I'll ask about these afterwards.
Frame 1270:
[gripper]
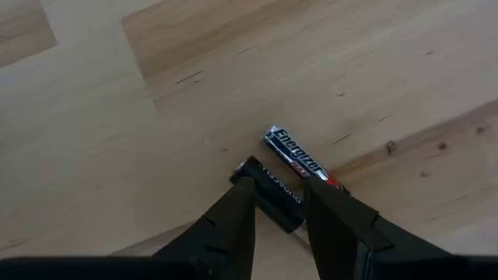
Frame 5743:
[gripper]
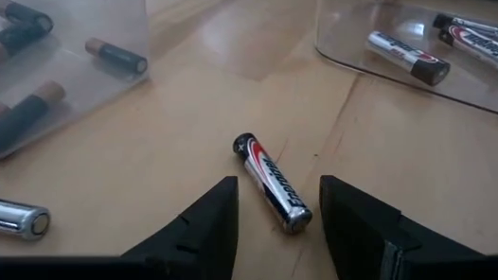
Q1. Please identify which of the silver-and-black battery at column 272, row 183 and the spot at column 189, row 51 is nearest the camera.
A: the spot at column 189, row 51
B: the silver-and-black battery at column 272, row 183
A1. B

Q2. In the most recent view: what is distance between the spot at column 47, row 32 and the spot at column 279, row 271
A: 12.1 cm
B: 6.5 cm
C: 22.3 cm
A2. C

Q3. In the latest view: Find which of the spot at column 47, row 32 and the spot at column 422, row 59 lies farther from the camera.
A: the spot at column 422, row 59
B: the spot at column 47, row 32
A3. B

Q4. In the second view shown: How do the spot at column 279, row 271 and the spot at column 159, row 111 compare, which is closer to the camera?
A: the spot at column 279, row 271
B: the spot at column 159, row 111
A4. A

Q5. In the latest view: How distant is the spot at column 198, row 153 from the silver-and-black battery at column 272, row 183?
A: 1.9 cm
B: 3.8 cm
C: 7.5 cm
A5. B

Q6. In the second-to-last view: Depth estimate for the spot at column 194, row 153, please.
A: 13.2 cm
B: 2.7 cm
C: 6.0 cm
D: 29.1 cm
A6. A

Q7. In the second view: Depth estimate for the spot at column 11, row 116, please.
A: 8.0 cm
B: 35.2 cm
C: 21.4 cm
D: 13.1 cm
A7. D

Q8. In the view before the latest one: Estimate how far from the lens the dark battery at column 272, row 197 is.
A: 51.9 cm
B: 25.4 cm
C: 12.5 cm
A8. C

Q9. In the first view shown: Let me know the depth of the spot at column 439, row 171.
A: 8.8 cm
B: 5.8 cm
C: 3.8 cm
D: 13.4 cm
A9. D

